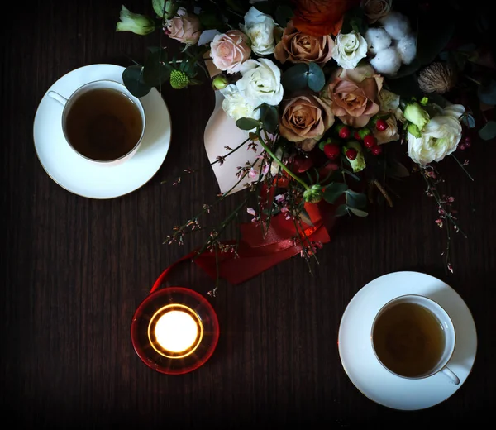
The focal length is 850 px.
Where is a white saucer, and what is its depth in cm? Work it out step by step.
Pixel: (88, 170)
Edge pixels: (35, 122), (164, 159)
Apparent span = √((164 − 35)² + (159 − 122)²) = 134 px
Actual span ≈ 13.9 cm
Distance = focal length × actual span ÷ apparent span = 850 × 13.9 ÷ 134 = 88.2 cm
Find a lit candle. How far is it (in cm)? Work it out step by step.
Pixel: (175, 331)
Edge pixels: (149, 338), (201, 323)
Apparent span = √((201 − 149)² + (338 − 323)²) = 54 px
Actual span ≈ 5.6 cm
Distance = focal length × actual span ÷ apparent span = 850 × 5.6 ÷ 54 = 88.1 cm
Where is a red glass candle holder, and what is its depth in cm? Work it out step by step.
Pixel: (180, 314)
Edge pixels: (135, 351), (213, 309)
Apparent span = √((213 − 135)² + (351 − 309)²) = 89 px
Actual span ≈ 9.2 cm
Distance = focal length × actual span ÷ apparent span = 850 × 9.2 ÷ 89 = 87.9 cm
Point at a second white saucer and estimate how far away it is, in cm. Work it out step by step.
Pixel: (374, 370)
Edge pixels: (393, 274), (411, 409)
Apparent span = √((411 − 393)² + (409 − 274)²) = 136 px
Actual span ≈ 14.1 cm
Distance = focal length × actual span ÷ apparent span = 850 × 14.1 ÷ 136 = 88.1 cm
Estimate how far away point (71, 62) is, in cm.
89.4
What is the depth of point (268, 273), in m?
0.895
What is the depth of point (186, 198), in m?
0.895
